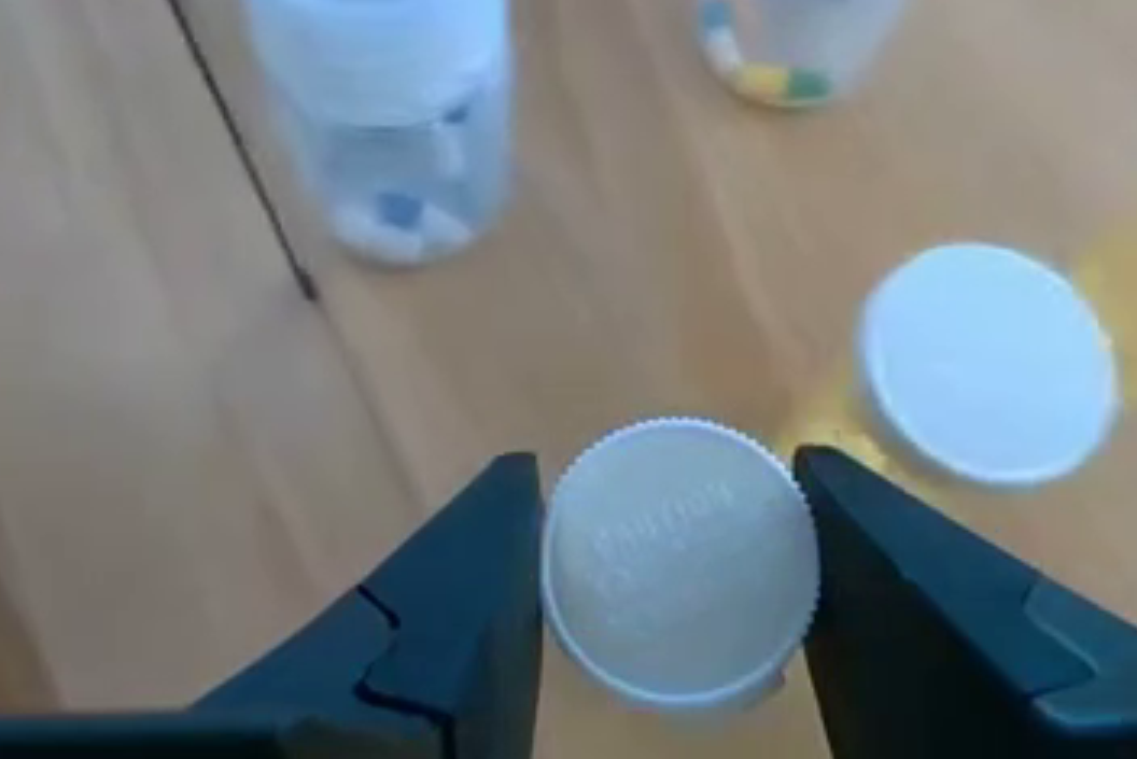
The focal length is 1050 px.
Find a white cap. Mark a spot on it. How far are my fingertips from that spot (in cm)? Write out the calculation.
Where the fingertips would meet: at (679, 490), depth ≈ 10.9 cm
White cap: at (679, 566), depth ≈ 9.4 cm
Forward = object depth - fingertip depth = 9.4 - 10.9 = -1.5 cm
Right of the fingertips ≈ -0.1 cm
Down from the fingertips ≈ 0.4 cm
Distance = √(forward² + right² + down²) = √((-1.5)² + (-0.1)² + 0.4²) = 1.6 cm
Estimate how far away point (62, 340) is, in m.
0.313
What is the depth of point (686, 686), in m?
0.091
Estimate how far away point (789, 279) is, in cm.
17.5
